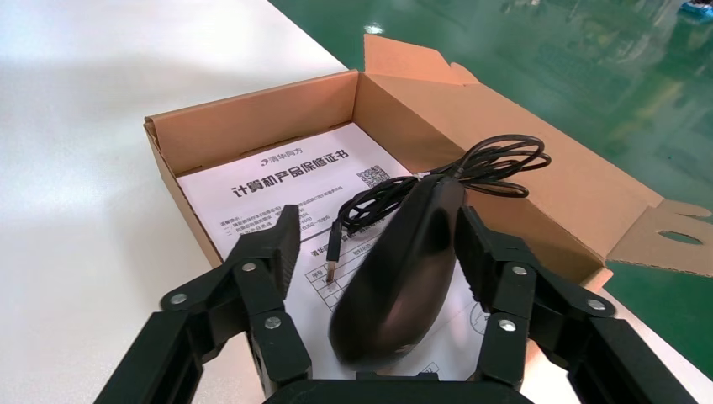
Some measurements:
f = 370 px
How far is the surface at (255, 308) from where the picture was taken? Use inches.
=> Looks like 3.6in.
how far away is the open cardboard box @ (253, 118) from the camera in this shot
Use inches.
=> The depth is 10.3in.
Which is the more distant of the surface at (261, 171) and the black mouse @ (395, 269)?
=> Probably the surface at (261, 171).
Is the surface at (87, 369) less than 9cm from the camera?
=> No.
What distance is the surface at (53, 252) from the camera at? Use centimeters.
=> Approximately 21.0cm.
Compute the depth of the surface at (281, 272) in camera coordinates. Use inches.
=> Close to 4.8in.
